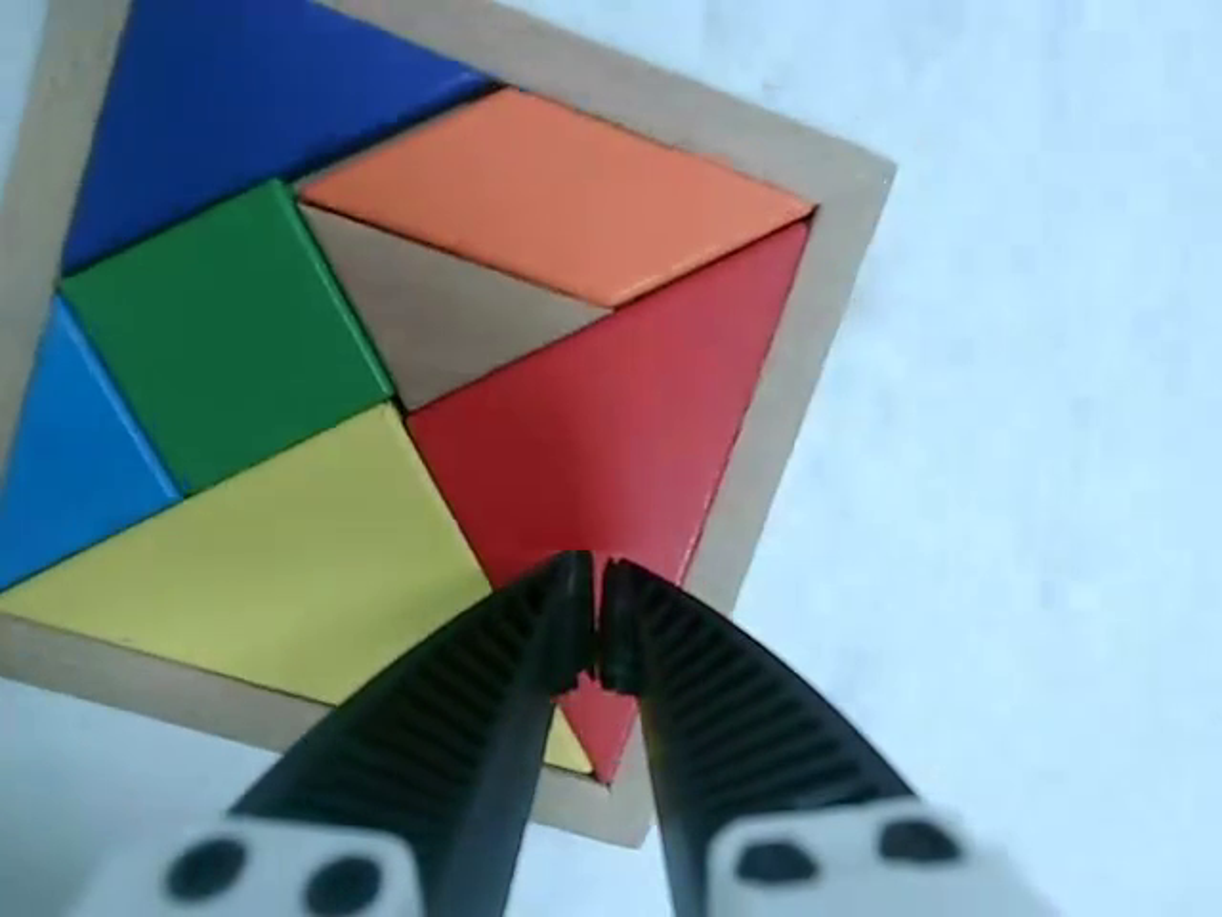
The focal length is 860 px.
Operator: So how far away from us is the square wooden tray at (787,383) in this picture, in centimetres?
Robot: The camera is 13.7 cm from the square wooden tray at (787,383).
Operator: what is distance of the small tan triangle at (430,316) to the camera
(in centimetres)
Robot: It's about 12.9 cm away.
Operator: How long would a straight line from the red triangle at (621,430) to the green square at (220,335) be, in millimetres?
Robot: About 61 mm.
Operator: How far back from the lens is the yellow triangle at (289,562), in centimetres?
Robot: Approximately 13.6 cm.
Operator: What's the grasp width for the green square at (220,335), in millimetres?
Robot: roughly 35 mm
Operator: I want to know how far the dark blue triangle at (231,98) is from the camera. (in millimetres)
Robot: I'd say 122 mm.
